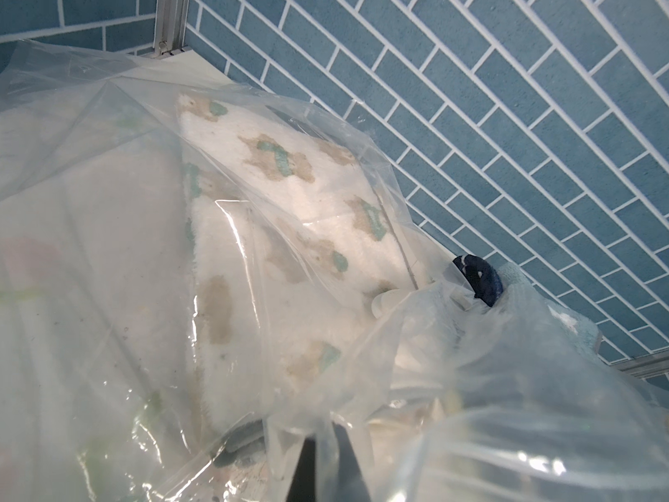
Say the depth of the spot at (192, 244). Roughly 0.20m.
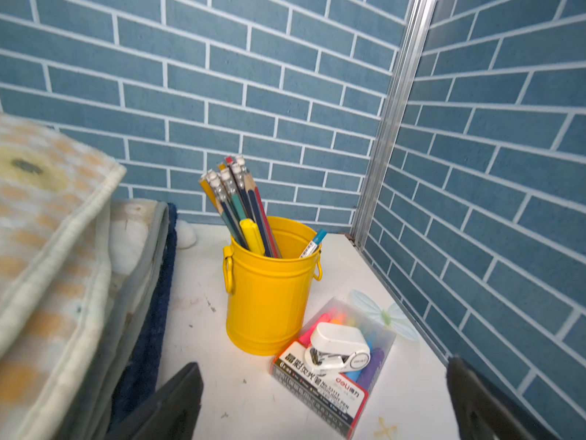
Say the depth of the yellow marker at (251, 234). Roughly 0.24m.
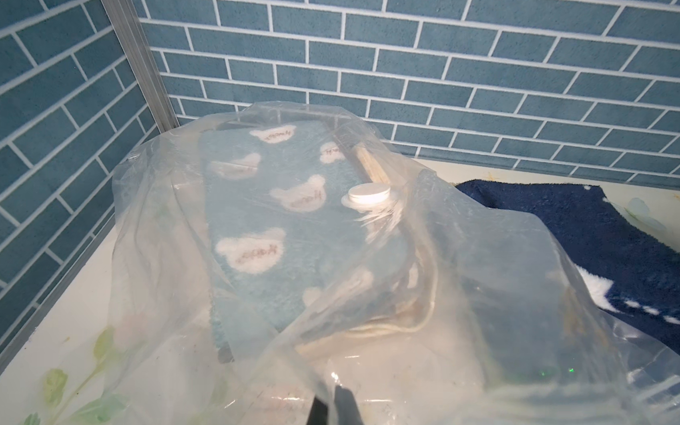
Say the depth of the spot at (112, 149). Roughly 0.47m.
